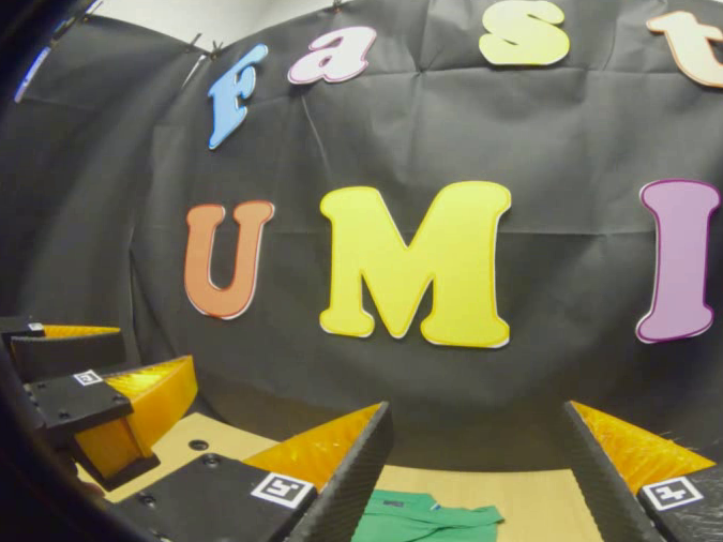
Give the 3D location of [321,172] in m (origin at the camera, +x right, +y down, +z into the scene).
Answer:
(-0.089, -0.215, 0.657)

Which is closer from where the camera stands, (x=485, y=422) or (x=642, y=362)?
(x=642, y=362)

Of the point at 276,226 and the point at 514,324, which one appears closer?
the point at 514,324

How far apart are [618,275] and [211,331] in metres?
0.84

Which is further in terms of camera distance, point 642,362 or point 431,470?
point 431,470

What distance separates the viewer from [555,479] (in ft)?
1.58

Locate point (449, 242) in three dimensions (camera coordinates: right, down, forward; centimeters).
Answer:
(14.0, -5.2, 53.6)

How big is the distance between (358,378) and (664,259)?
1.881 feet

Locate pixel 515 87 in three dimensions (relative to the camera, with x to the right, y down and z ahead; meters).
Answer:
(0.263, -0.405, 0.518)

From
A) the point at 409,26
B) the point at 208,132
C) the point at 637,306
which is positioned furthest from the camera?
the point at 208,132

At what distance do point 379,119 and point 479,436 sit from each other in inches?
27.91

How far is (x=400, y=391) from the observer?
0.57m

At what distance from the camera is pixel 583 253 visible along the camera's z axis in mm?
441

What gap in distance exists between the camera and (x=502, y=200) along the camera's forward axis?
0.50 meters

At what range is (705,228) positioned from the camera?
0.32 meters

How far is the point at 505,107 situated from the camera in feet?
1.72

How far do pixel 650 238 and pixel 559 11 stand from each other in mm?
660

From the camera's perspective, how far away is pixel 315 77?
71.2 cm

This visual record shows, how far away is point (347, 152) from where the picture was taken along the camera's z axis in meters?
0.64

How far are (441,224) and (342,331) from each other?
0.912 feet

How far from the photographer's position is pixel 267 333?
2.244 ft

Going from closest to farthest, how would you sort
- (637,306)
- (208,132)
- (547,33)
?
1. (637,306)
2. (547,33)
3. (208,132)

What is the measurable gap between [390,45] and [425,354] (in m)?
0.77
